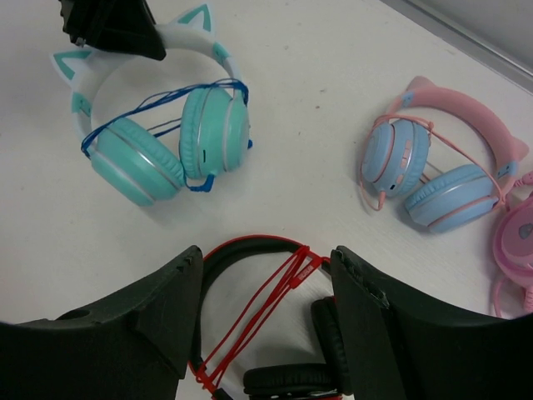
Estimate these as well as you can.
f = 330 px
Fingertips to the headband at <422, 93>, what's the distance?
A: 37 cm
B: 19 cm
A: 37 cm
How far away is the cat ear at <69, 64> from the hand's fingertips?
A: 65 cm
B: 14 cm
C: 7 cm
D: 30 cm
D: 30 cm
